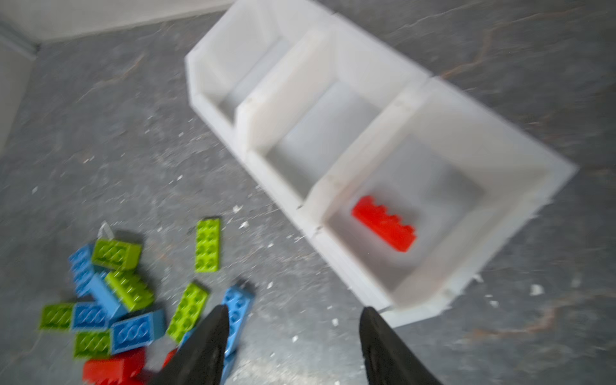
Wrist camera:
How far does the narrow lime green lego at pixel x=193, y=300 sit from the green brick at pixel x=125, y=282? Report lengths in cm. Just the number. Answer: 10.1
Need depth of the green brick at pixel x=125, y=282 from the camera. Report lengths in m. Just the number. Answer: 0.289
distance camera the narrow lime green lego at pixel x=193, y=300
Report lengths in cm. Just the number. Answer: 27.4
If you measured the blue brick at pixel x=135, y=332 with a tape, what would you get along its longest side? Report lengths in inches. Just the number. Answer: 2.8
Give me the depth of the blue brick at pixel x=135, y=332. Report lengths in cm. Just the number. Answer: 27.3
